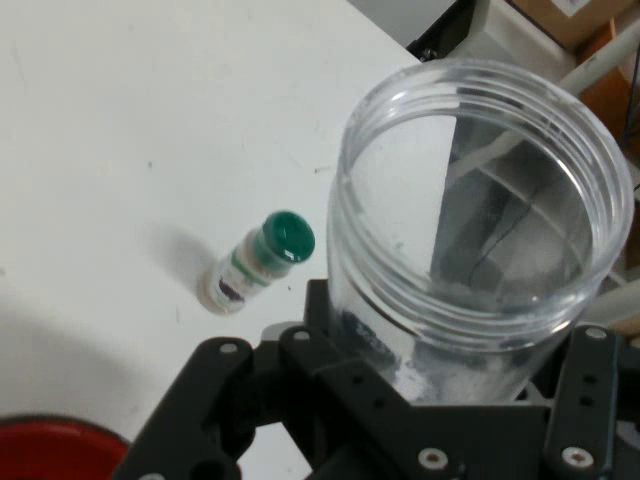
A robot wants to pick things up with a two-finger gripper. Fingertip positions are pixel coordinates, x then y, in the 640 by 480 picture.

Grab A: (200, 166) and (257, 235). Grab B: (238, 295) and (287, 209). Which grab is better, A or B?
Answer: B

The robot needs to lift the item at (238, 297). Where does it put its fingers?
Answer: [[238, 219], [296, 288]]

